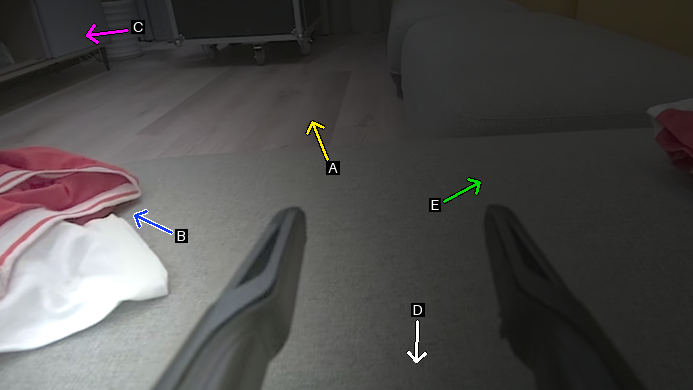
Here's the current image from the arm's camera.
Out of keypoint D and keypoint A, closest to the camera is keypoint D.
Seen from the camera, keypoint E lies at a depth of 14.0 inches.
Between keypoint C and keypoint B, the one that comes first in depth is keypoint B.
